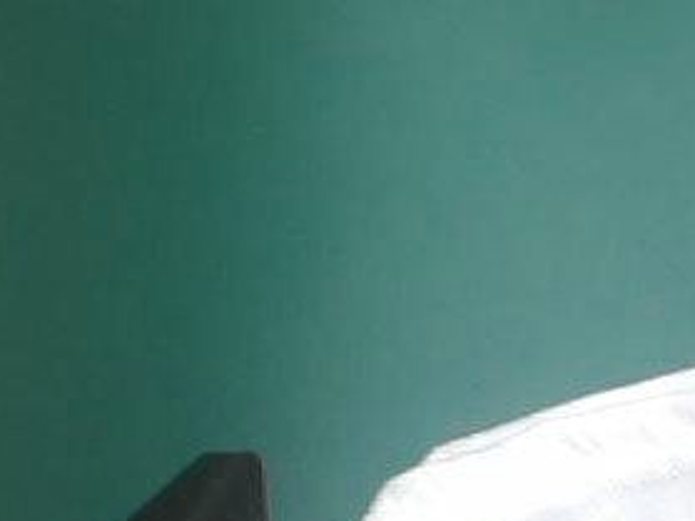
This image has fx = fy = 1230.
- Tell me the distance between the camera and pixel (x=444, y=420). Give it in centimetres.
- 31 cm
- How far back from the lens is pixel (x=120, y=233)? Give it in centimetres.
- 35 cm
- Need the farther of pixel (x=170, y=120) and pixel (x=372, y=494) from the camera.
- Pixel (x=170, y=120)
